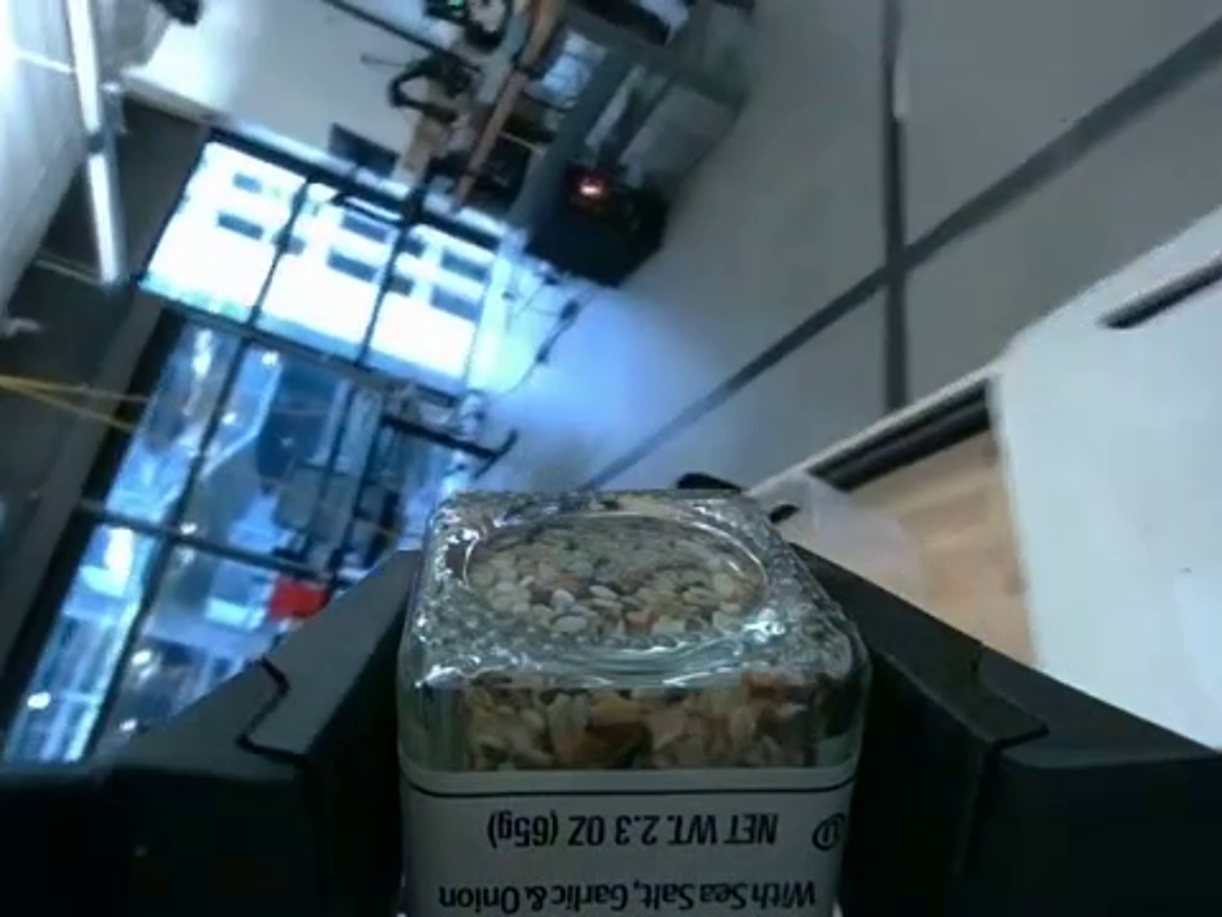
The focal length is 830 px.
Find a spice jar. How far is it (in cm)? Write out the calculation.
Position in the image: (632, 689)
Edge pixels: (398, 703), (866, 703)
Apparent size = 866 − 398 = 468 px
True size ≈ 4.0 cm
Distance from the camera = focal length × true size ÷ apparent size = 830 × 4.0 ÷ 468 = 7.1 cm
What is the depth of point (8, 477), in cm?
415.5
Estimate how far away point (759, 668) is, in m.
0.07
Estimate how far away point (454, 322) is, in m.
5.04
